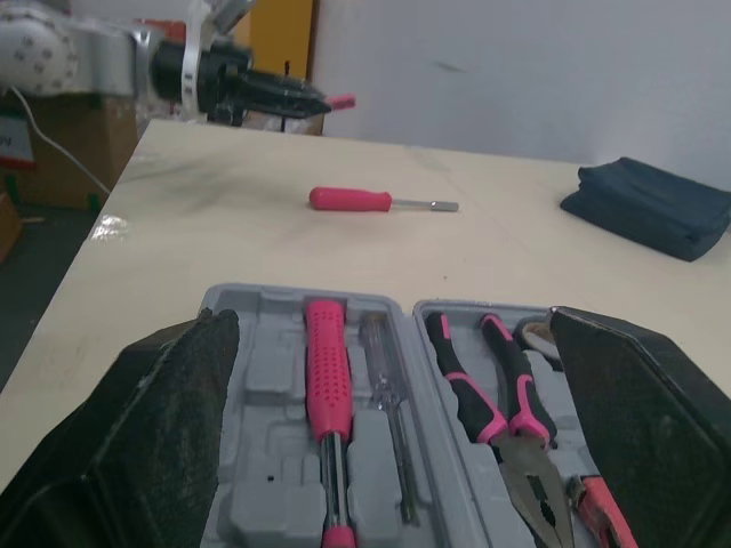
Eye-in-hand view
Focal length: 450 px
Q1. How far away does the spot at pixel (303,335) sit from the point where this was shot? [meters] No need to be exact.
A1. 0.26

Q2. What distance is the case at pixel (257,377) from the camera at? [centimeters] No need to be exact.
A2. 22

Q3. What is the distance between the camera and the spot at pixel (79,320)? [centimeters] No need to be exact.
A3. 26

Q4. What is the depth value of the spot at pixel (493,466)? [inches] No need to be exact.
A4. 8

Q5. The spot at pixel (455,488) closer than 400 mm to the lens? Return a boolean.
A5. True

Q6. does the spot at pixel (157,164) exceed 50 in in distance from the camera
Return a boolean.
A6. False

